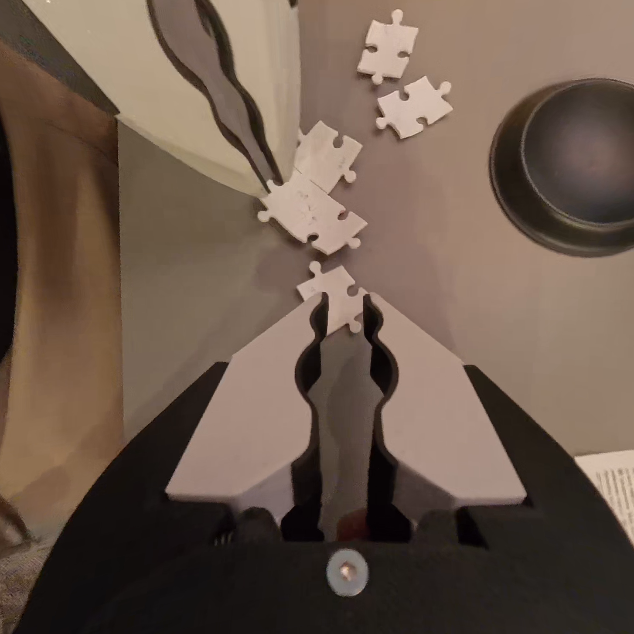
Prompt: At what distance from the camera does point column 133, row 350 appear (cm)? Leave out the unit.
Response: 18.0

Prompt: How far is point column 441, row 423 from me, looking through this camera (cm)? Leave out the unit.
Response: 7.5

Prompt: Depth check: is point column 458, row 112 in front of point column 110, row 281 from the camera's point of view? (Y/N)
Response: Y

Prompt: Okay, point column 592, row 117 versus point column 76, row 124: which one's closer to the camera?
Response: point column 592, row 117

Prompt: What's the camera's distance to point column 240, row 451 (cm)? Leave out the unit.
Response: 7.2

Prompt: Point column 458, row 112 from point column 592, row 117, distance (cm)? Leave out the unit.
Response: 6.1

